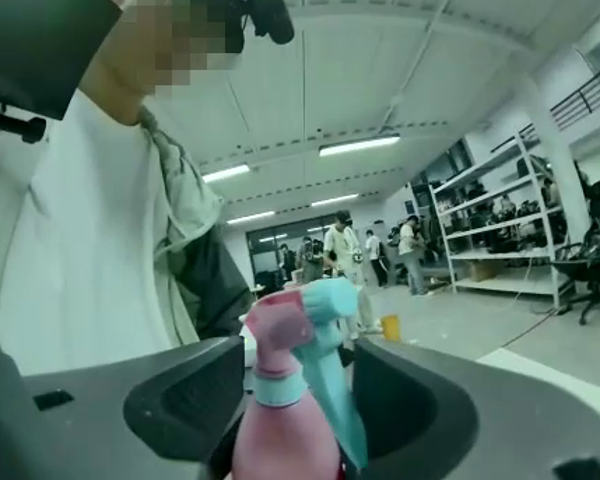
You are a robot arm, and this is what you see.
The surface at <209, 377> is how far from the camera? around 0.07 m
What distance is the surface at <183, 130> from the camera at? around 2.13 m
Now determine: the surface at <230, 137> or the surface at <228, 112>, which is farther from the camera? the surface at <230, 137>
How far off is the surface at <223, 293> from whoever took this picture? around 0.37 m
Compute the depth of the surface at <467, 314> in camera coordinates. around 2.25 m
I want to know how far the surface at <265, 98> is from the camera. around 1.98 m
